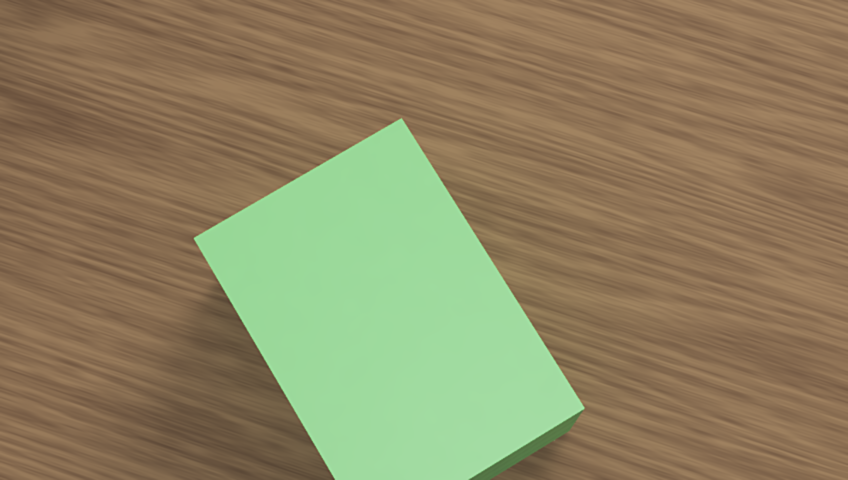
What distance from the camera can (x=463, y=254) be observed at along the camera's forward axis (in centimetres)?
33.4

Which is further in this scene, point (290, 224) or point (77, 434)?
point (77, 434)

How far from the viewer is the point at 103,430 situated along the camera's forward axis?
365 mm

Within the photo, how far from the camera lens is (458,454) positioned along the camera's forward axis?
324mm

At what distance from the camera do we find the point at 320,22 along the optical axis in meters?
0.388

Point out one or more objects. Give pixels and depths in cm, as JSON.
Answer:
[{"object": "block", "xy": [390, 321], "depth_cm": 33.1}]

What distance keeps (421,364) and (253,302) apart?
0.038 metres

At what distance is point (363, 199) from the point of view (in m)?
0.337

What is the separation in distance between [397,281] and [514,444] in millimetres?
42

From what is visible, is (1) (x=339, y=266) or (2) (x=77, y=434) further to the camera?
(2) (x=77, y=434)

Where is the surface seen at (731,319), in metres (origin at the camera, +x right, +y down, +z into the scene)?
(0.072, 0.019, 0.370)

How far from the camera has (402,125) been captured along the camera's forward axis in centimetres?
34.1

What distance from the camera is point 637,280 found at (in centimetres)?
37.2

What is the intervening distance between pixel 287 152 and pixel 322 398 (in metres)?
0.077

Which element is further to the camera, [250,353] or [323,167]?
[250,353]

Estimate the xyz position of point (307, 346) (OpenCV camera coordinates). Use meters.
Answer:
(-0.024, 0.022, 0.330)

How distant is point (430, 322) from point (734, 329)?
3.20 inches

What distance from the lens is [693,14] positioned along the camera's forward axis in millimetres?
388
